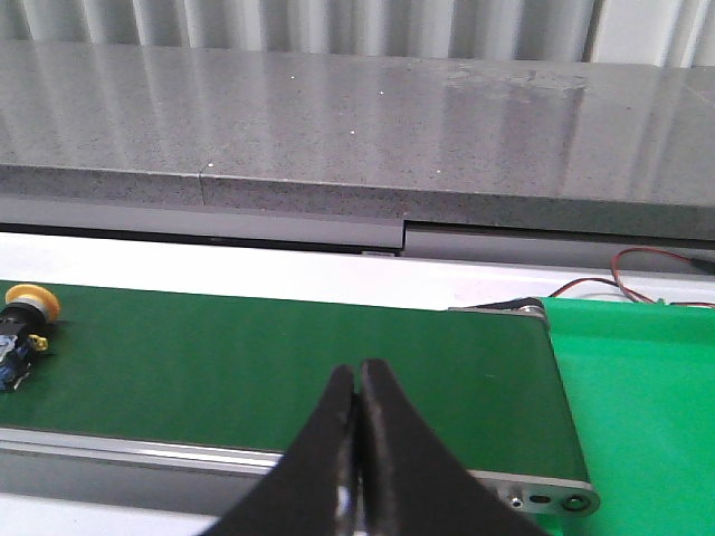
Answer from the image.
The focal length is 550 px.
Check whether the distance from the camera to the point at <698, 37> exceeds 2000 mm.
No.
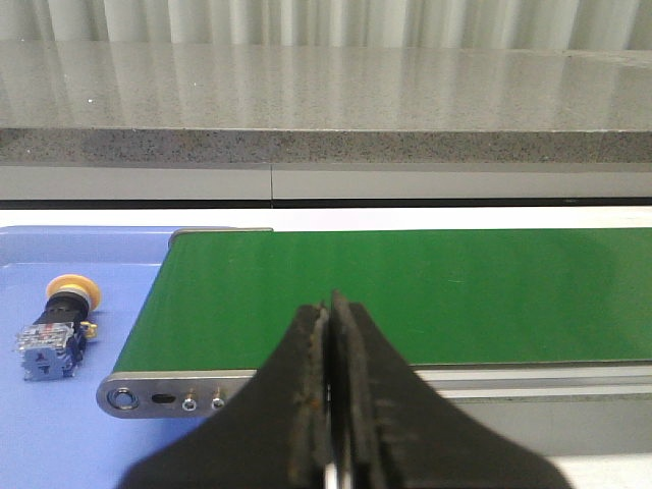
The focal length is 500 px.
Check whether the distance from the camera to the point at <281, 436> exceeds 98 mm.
No.
